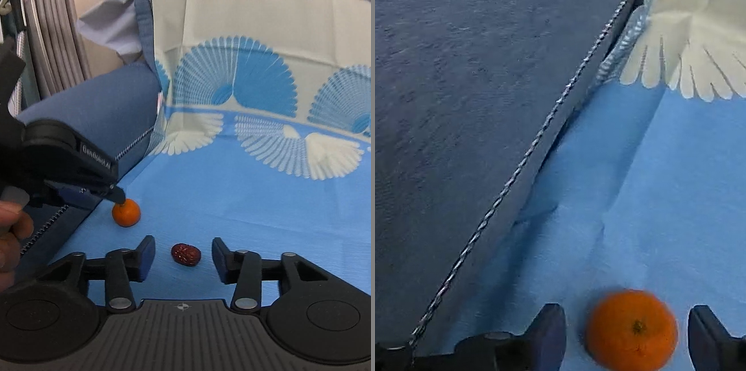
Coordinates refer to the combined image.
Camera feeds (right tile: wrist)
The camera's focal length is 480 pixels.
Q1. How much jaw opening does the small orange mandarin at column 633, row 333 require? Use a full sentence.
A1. The breadth of the small orange mandarin at column 633, row 333 is about 40 millimetres.

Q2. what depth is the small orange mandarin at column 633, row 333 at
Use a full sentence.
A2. The camera depth at the small orange mandarin at column 633, row 333 is 192 millimetres.

